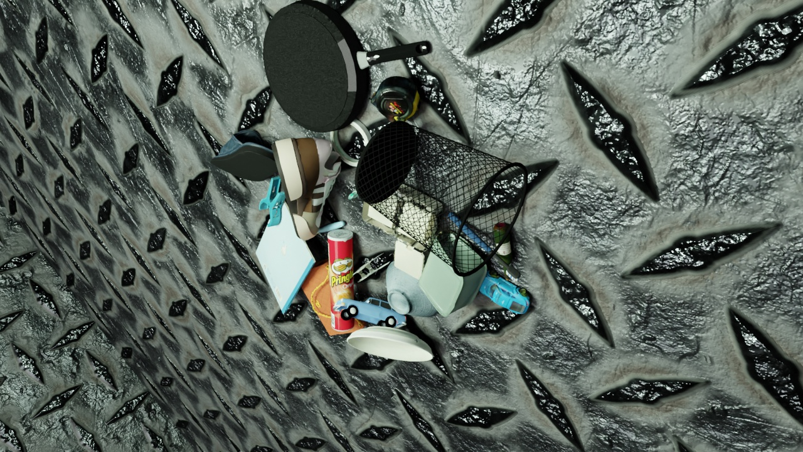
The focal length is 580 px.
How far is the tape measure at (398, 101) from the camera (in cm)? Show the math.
Edge pixels: (370, 99), (420, 99)
Real span across the view ≈ 7.8 cm
Span in the image = 420 − 370 = 50 px
Depth = focal length × real span ÷ span in the image = 580 × 7.8 ÷ 50 = 90.5 cm
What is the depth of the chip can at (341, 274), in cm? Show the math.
Edge pixels: (340, 229), (341, 331)
Real span across the view ≈ 21.6 cm
Span in the image = √((341 − 340)² + (331 − 229)²) = 102 px
Depth = focal length × real span ÷ span in the image = 580 × 21.6 ÷ 102 = 122.8 cm
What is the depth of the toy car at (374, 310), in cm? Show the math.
Edge pixels: (334, 303), (406, 317)
Real span across the view ≈ 15.0 cm
Span in the image = √((406 − 334)² + (317 − 303)²) = 73 px
Depth = focal length × real span ÷ span in the image = 580 × 15.0 ÷ 73 = 119.2 cm
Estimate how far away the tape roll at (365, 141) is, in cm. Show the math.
Edge pixels: (337, 130), (355, 167)
Real span across the view ≈ 7.5 cm
Span in the image = √((355 − 337)² + (167 − 130)²) = 41 px
Depth = focal length × real span ÷ span in the image = 580 × 7.5 ÷ 41 = 106.1 cm
